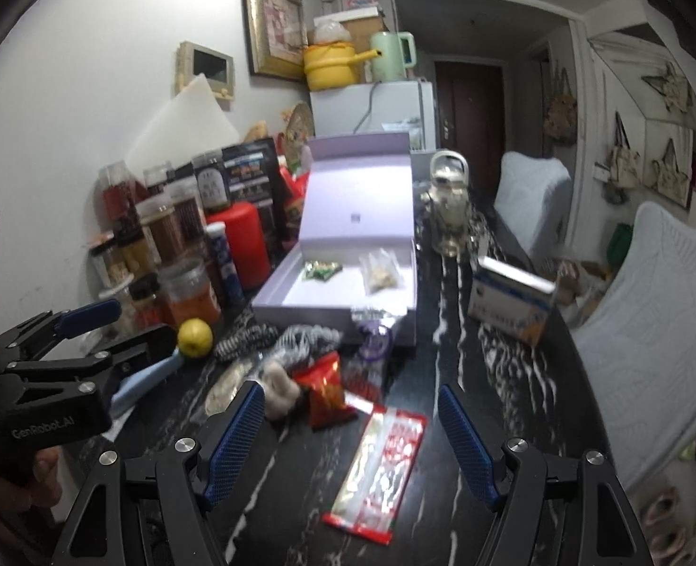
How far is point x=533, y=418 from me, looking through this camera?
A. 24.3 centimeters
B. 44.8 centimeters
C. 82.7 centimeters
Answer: A. 24.3 centimeters
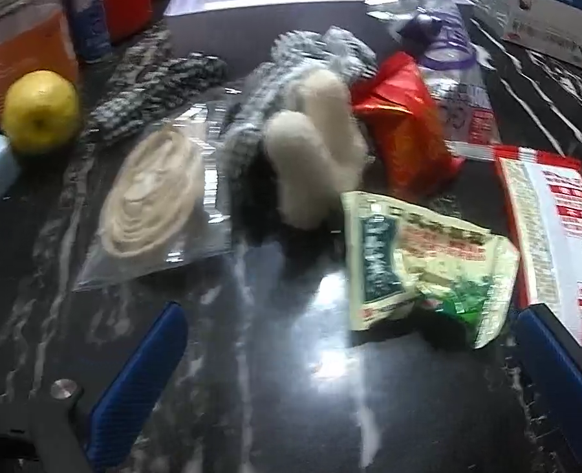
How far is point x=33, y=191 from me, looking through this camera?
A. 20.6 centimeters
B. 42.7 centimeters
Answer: A. 20.6 centimeters
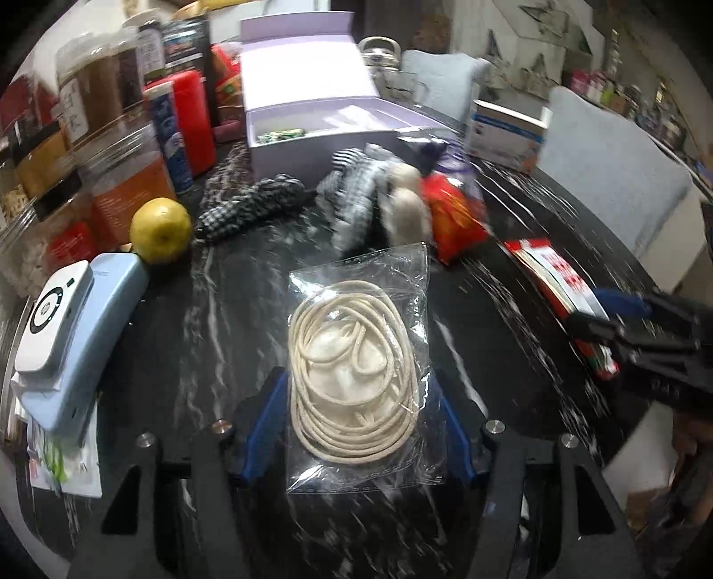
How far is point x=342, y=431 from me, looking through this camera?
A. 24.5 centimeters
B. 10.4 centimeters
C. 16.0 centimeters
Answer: B. 10.4 centimeters
